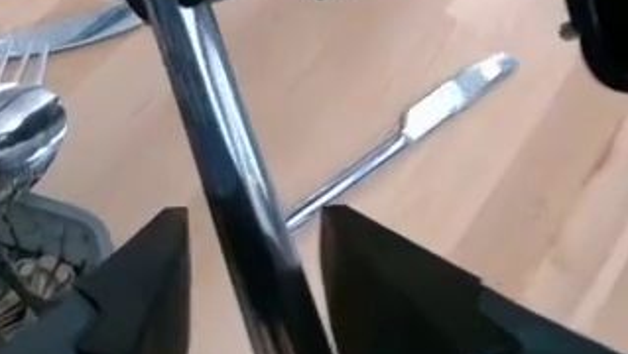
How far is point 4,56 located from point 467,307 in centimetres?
34.3

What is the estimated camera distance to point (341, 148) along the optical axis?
406 mm

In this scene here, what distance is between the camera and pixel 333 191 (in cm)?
39.6

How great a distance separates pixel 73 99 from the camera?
0.354 meters

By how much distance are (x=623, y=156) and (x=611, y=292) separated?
0.095 m

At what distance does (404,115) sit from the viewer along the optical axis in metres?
0.428

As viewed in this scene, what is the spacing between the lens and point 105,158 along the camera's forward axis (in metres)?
0.352

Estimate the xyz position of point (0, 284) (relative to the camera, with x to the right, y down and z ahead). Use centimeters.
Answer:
(-10.2, 3.6, 19.7)

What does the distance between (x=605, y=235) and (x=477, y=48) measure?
14.5 centimetres

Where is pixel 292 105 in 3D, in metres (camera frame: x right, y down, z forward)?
(-0.015, -0.045, 0.402)

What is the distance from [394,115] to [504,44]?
0.106 meters

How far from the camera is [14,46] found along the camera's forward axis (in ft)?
1.142

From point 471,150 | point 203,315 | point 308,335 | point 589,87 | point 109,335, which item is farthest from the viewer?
point 589,87

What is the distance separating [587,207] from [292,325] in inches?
15.94

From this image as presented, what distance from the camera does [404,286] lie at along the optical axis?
8.0 centimetres

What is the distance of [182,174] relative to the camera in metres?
0.366

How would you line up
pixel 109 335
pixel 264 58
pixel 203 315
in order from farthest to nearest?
pixel 264 58
pixel 203 315
pixel 109 335

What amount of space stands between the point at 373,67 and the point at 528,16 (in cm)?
13.3

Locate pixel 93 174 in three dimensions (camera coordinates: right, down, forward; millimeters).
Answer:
(-124, -1, 347)

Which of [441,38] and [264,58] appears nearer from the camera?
[264,58]

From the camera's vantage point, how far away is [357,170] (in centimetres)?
40.6

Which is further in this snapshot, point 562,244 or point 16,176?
point 562,244

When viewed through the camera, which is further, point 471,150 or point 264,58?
point 471,150
